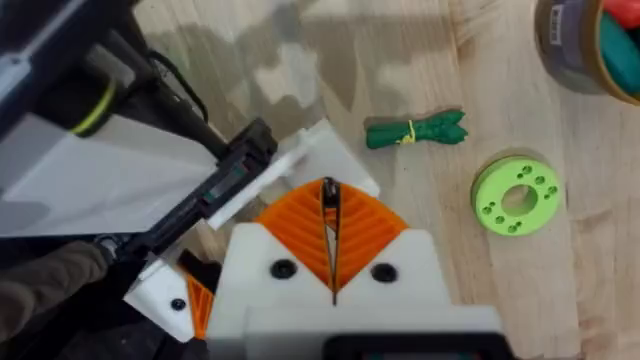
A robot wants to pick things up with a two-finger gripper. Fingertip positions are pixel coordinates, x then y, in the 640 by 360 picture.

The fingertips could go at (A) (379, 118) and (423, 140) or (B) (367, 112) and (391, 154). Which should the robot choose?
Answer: B

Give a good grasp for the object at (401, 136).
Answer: [[411, 147], [413, 108]]

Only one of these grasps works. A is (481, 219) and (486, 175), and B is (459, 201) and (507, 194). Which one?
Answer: B

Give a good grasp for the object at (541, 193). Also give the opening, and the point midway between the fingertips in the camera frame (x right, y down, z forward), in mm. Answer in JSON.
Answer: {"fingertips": [[461, 204], [510, 197]], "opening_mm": 53, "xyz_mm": [177, 30, 403]}

